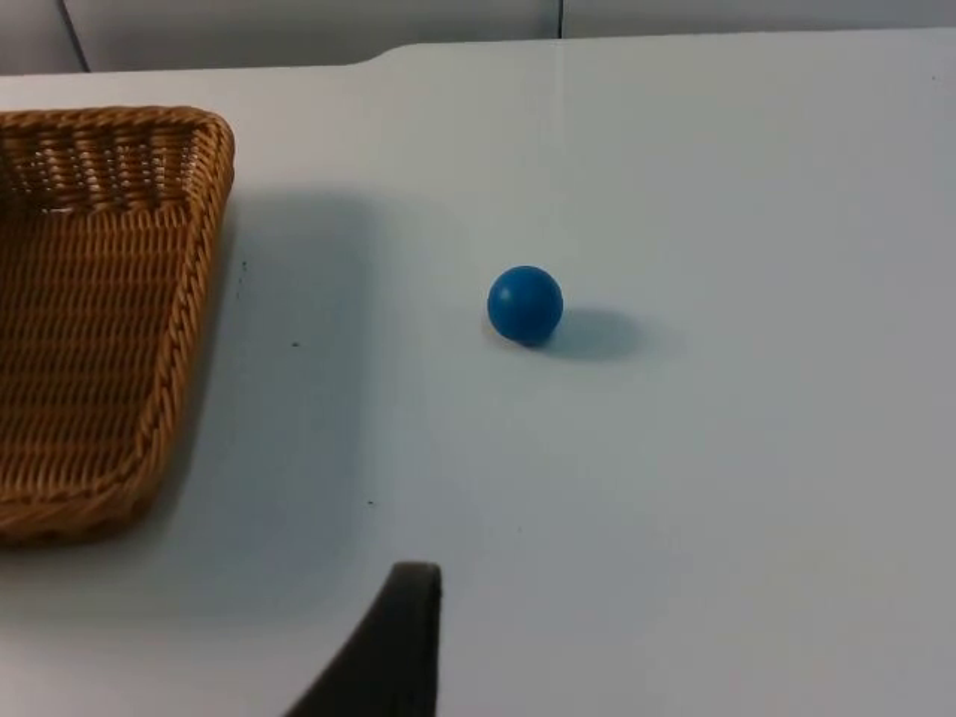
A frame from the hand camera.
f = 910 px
Query: Jaw opening for the ball?
Result: 4.1 centimetres.
